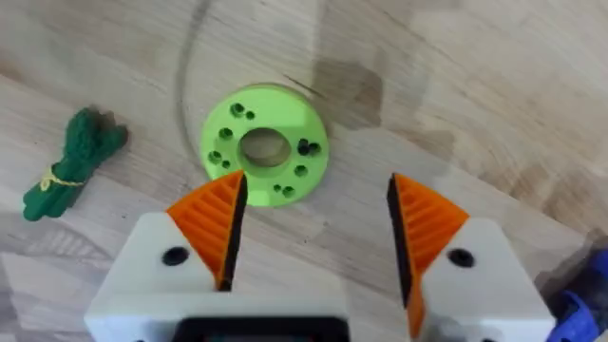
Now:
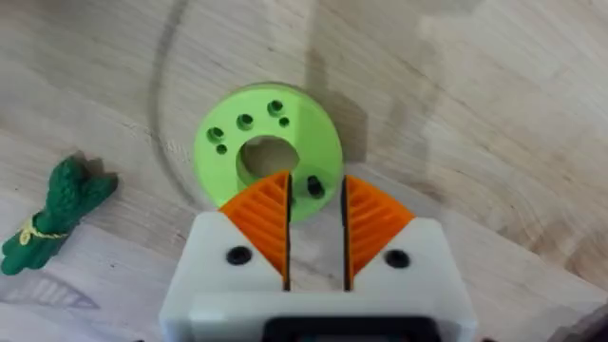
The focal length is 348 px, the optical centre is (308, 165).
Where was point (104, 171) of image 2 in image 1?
[115, 123]
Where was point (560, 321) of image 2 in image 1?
[542, 265]
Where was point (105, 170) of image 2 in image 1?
[117, 123]
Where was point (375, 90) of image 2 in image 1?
[360, 41]
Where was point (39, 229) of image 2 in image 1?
[58, 176]
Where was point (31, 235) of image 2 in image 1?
[51, 181]
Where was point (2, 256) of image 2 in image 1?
[23, 206]
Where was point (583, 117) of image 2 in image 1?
[551, 63]
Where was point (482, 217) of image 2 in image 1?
[463, 162]
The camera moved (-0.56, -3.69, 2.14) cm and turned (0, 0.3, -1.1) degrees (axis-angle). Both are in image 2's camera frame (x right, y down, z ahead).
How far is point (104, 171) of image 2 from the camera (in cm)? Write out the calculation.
In image 1: (115, 123)
Lens distortion: small
Corrected for the turn = (115, 123) rotated by (0, -0.3, 1.1) degrees = (113, 119)
Parallax in y = 119 − 171 = -52 px
Pixels from centre = 119 − 165 = -46 px
Depth = (focal length × move down − pixels from centre × move ahead) ÷ parallax = (348 × (-3.69) − (-46) × 2.14) ÷ (-52) = (-1284.12 − (-98.44)) ÷ (-52) = -1185.68 ÷ (-52) = 22.8 cm
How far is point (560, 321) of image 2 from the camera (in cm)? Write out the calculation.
In image 1: (542, 265)
Lens distortion: small
Corrected for the turn = (542, 265) rotated by (0, -0.3, 1.1) degrees = (537, 269)
Parallax in y = 269 − 321 = -52 px
Pixels from centre = 269 − 165 = 104 px
Depth = (focal length × move down − pixels from centre × move ahead) ÷ parallax = (348 × (-3.69) − 104 × 2.14) ÷ (-52) = (-1284.12 − 222.56) ÷ (-52) = -1506.68 ÷ (-52) = 29.0 cm
